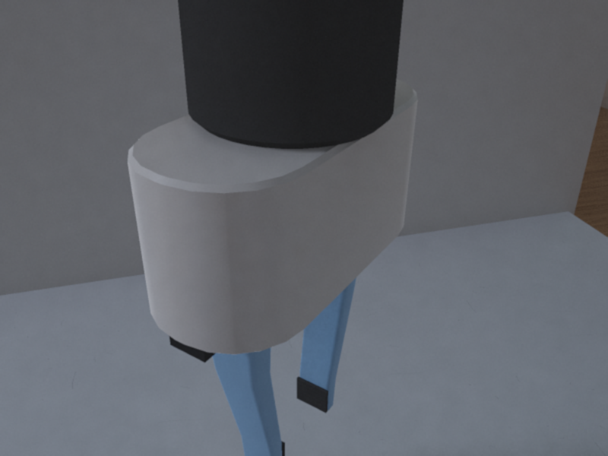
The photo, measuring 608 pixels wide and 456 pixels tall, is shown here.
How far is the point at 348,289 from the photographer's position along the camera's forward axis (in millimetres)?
270

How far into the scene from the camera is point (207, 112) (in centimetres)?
18.0

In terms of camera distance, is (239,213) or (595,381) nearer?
(239,213)

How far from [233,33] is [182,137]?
0.129 ft

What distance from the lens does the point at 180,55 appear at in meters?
0.646

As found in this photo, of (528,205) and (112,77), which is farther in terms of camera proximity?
(528,205)

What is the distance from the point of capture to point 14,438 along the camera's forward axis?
0.524 m

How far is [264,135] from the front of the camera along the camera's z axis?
17.3 centimetres

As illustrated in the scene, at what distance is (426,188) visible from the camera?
82.0cm

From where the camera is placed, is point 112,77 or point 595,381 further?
point 112,77

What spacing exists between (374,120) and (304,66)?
0.032 meters

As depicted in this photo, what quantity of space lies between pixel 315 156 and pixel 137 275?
62.8cm

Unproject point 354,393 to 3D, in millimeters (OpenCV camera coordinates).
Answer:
(49, 161, 572)

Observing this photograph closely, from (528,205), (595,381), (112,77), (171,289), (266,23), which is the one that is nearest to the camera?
(266,23)

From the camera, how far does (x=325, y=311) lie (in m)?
0.277

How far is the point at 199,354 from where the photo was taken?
0.191 metres

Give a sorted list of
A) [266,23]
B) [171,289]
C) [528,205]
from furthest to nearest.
[528,205] → [171,289] → [266,23]

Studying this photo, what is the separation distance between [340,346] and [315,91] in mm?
153

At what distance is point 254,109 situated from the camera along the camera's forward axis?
17.0 centimetres

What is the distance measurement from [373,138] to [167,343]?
0.498 m

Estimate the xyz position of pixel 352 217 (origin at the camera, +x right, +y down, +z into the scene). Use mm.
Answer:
(17, -4, 202)

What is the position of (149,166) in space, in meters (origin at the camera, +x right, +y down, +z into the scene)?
(-0.044, -0.018, 0.166)

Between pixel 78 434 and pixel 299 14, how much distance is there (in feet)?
1.601
